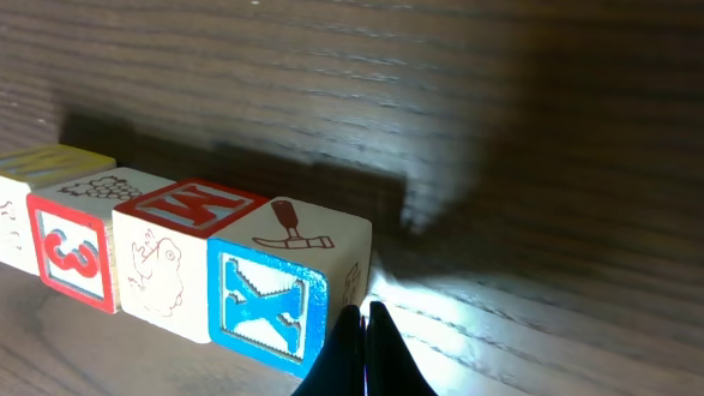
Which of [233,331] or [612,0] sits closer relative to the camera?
[612,0]

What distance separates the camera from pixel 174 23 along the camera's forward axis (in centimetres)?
10.8

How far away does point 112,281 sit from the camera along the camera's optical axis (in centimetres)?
10.3

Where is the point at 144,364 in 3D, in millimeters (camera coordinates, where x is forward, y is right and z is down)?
(163, -86, 69)

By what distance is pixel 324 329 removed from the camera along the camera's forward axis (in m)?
0.084

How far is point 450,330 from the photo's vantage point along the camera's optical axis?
107mm

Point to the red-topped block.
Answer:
(188,208)

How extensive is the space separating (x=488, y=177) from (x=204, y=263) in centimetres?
6.9

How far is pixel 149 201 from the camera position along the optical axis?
0.103m

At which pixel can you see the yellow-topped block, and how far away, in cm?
(43, 161), 12.1 cm

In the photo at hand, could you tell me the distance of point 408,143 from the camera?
0.311 feet

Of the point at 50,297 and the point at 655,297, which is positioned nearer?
the point at 655,297

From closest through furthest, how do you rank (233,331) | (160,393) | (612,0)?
(612,0), (233,331), (160,393)

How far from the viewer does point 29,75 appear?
134 mm

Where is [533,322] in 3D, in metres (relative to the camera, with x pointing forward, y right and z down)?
(0.097, 0.046, 0.031)

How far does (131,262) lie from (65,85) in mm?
73

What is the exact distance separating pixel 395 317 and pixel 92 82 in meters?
0.120

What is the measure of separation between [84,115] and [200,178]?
0.049 m

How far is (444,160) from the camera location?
9.3 centimetres
